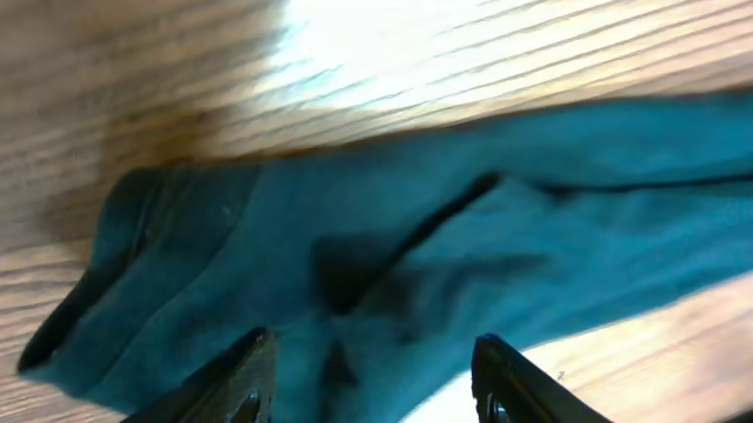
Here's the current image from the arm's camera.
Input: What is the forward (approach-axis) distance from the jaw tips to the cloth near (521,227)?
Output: 0.052 m
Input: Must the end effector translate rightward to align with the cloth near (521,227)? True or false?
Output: true
